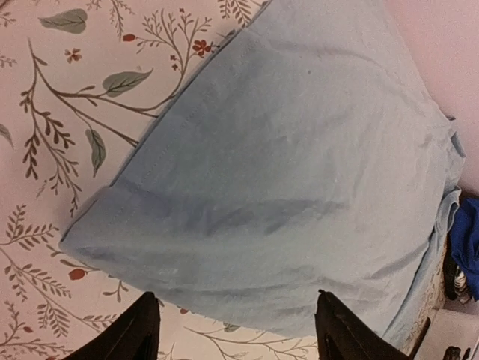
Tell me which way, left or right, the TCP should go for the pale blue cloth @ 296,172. right
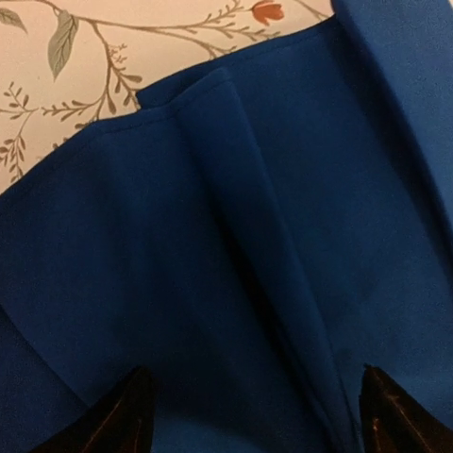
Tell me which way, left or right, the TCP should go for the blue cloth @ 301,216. right
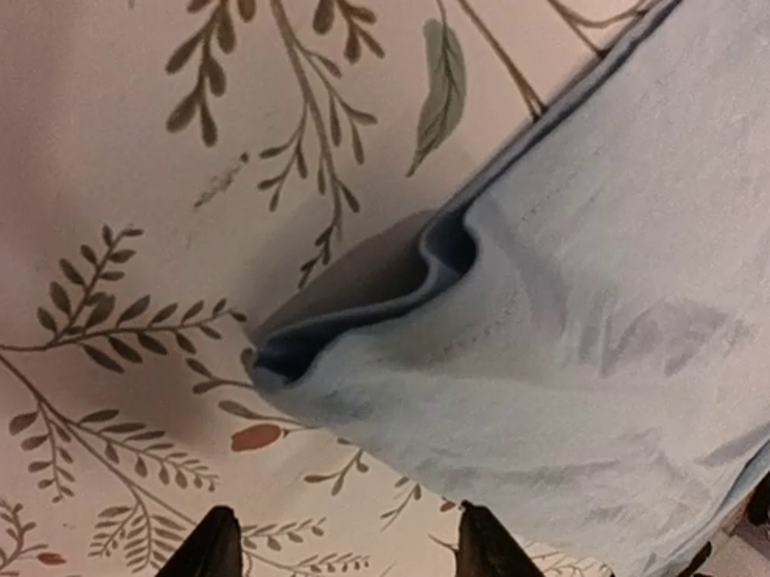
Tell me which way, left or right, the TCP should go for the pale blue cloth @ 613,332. right
